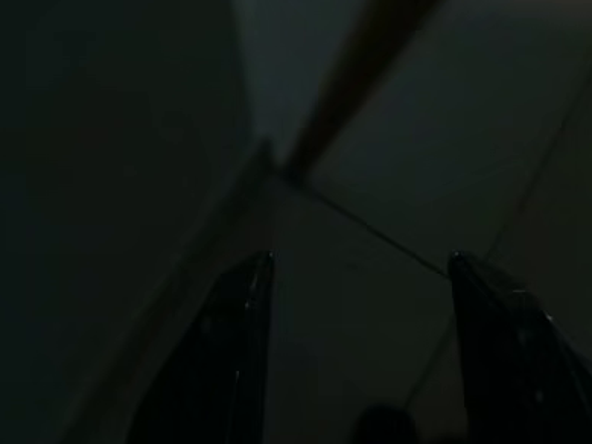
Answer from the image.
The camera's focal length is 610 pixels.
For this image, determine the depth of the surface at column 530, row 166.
75 cm from the camera.
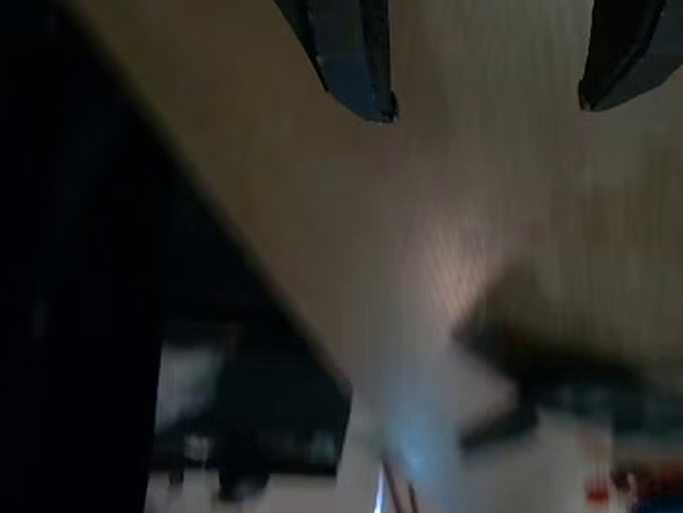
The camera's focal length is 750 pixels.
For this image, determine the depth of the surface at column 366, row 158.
28 cm from the camera.
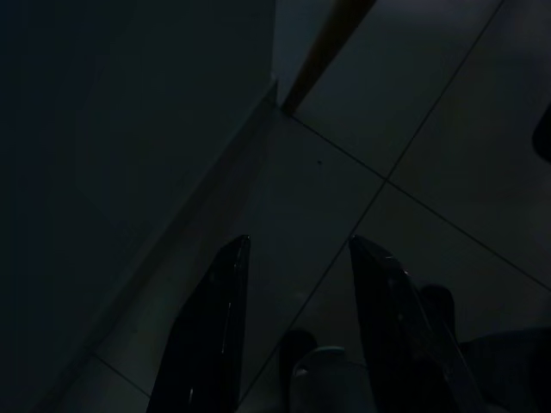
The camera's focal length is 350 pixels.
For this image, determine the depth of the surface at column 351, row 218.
69 cm from the camera.
